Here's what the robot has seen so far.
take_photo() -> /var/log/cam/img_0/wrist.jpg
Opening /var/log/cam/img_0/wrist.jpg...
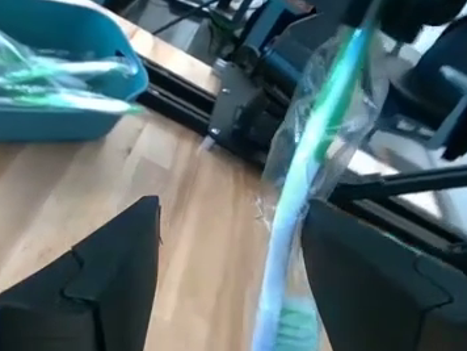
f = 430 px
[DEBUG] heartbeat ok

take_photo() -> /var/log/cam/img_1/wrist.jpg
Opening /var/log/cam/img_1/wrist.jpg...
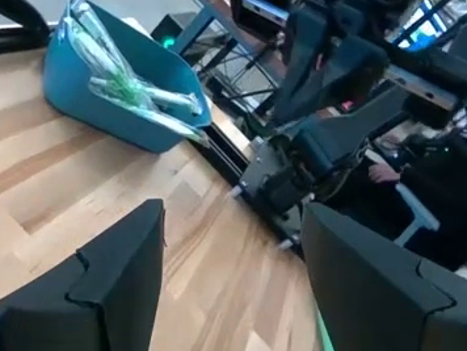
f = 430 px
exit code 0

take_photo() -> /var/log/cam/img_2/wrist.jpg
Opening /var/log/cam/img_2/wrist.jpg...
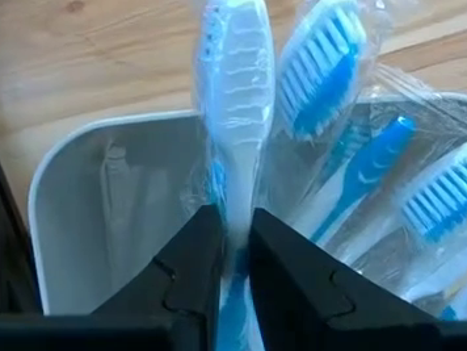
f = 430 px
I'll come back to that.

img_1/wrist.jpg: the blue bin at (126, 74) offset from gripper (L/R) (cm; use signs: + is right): -9.3
